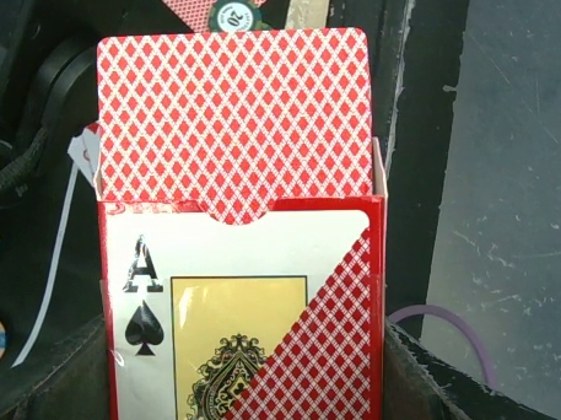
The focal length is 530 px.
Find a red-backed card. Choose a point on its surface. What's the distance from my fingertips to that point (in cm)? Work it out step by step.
Where the fingertips would meet: pixel (247, 323), depth ≈ 14.8 cm
Red-backed card: pixel (236, 114), depth ≈ 11.8 cm
Ahead = object depth − fingertip depth = 11.8 − 14.8 = -3.0 cm
Right of the fingertips ≈ -0.1 cm
Down from the fingertips ≈ -5.1 cm
Straight-line distance = √(ahead² + right² + down²) = √((-3.0)² + (-0.1)² + (-5.1)²) = 5.9 cm
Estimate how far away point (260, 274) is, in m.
0.117
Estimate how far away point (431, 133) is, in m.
0.417
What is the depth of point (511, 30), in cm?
43.3
